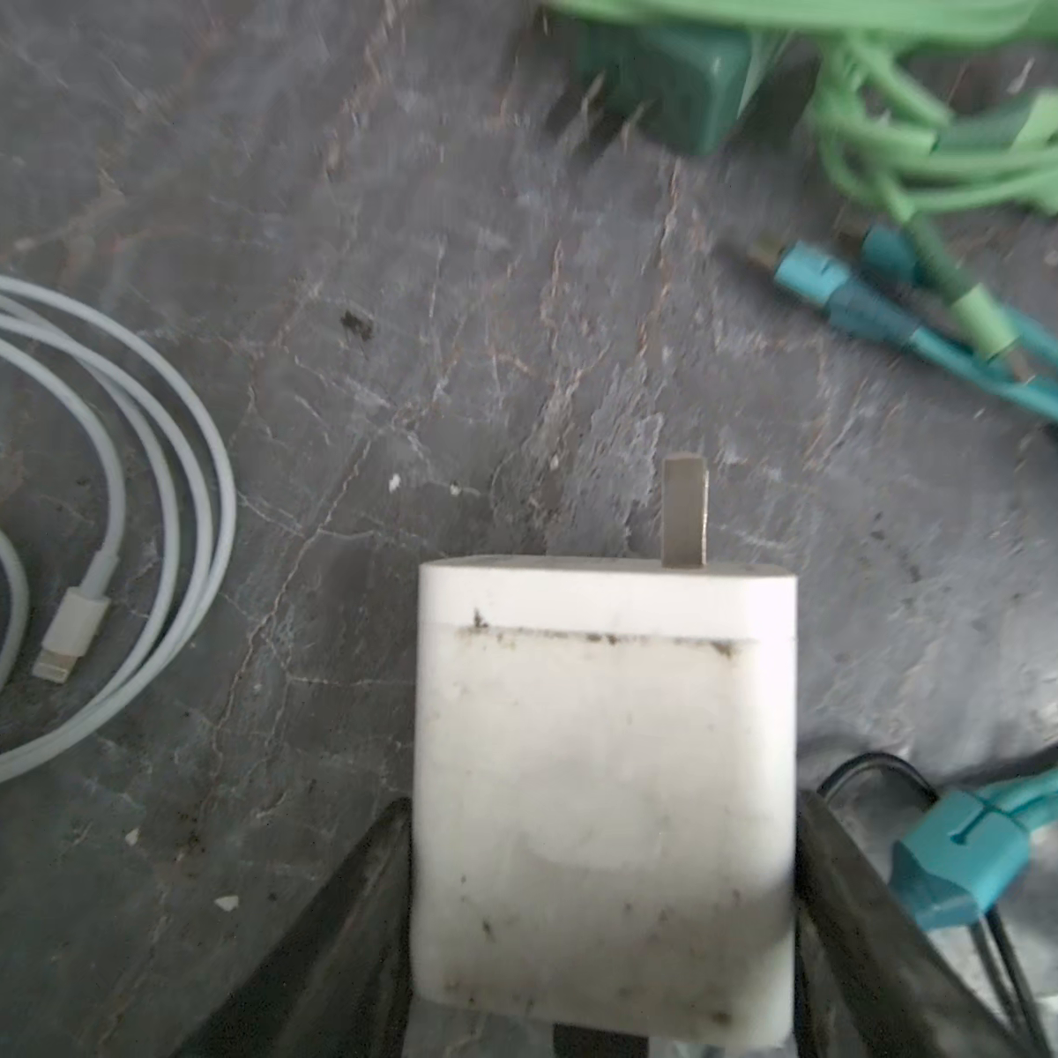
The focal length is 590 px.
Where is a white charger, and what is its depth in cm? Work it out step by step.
Pixel: (607, 786)
Edge pixels: (414, 748), (795, 756)
Size in pixels = √((795 - 414)² + (756 - 748)²) = 381 px
Actual size ≈ 5.2 cm
Depth = focal length · actual size / size in pixels = 590 · 5.2 / 381 = 8.1 cm
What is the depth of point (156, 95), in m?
0.16
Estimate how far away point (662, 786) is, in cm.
7.7
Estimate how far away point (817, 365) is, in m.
0.14
